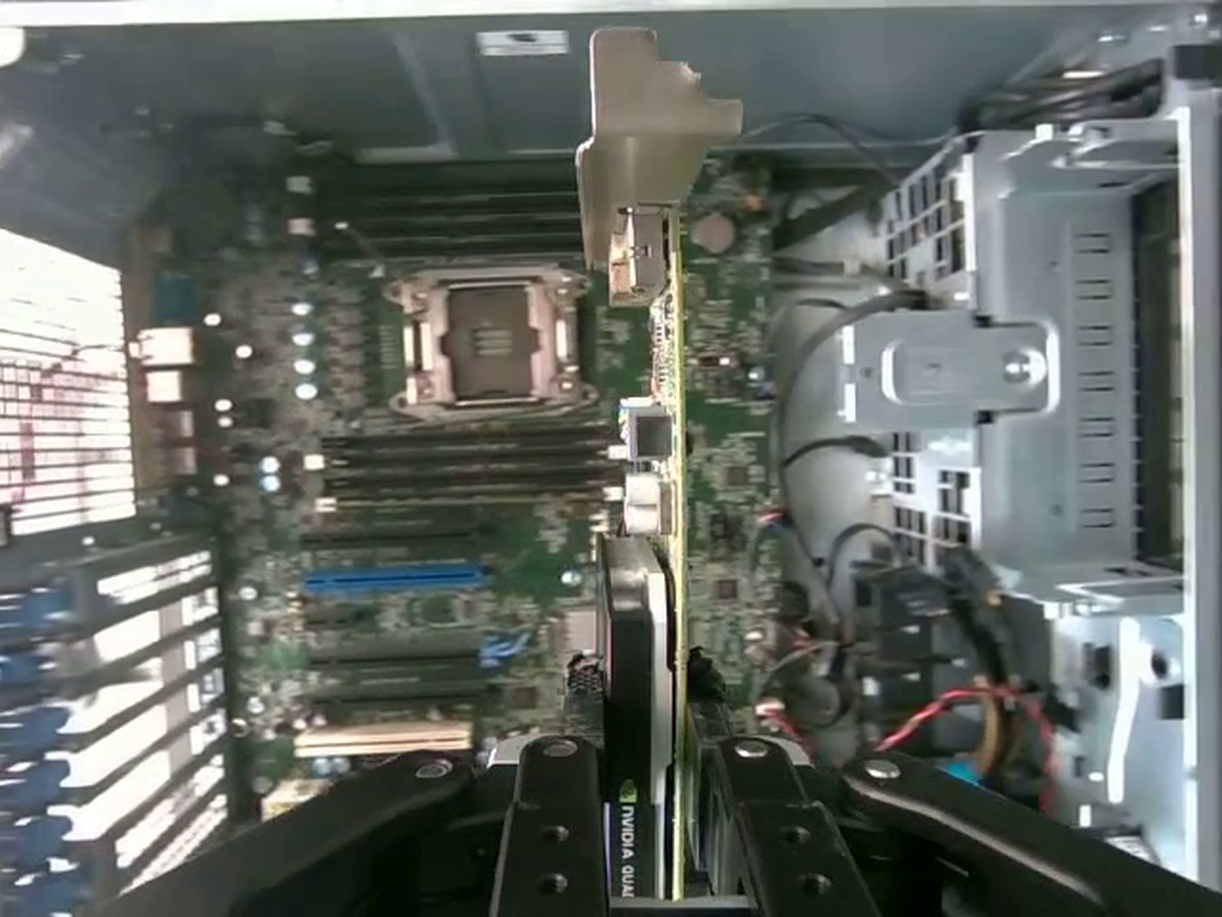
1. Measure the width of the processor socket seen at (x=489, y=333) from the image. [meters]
0.086 m
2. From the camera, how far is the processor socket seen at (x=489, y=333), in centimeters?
37.8 cm
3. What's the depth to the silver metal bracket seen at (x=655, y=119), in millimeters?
128 mm
